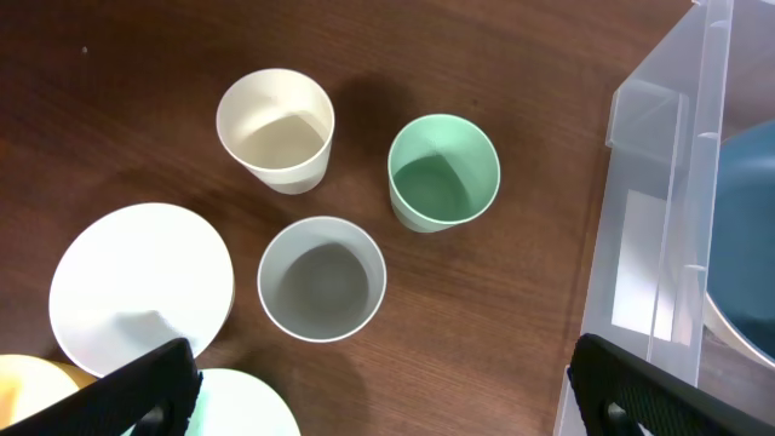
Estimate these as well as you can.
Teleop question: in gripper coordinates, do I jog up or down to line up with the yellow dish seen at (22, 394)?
In the gripper's frame, the vertical direction toward the yellow dish seen at (22, 394) is down.
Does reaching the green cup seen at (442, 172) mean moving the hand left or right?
Right, as far as I can tell.
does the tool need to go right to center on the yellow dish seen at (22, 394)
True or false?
False
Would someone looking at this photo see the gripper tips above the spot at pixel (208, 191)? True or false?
False.
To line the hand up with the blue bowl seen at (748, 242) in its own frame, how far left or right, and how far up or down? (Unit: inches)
The alignment correction needed for the blue bowl seen at (748, 242) in the gripper's own frame is 12.9 inches right and 4.1 inches down.
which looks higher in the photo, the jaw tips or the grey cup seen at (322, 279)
The grey cup seen at (322, 279) is higher in the photo.
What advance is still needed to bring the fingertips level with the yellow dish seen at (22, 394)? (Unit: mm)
Approximately 123 millimetres.
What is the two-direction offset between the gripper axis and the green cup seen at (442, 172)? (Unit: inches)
To center the green cup seen at (442, 172) on the tool axis, the gripper moves 1.8 inches right and 1.6 inches down.
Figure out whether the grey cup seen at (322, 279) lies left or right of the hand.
Left, judging by the image.
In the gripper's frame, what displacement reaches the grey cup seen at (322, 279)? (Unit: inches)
The TCP reaches the grey cup seen at (322, 279) after a tool-frame translation of 2.1 inches left, 4.4 inches down and 7.7 inches forward.
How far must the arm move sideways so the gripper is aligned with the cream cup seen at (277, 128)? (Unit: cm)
Should be 9.2 centimetres left.
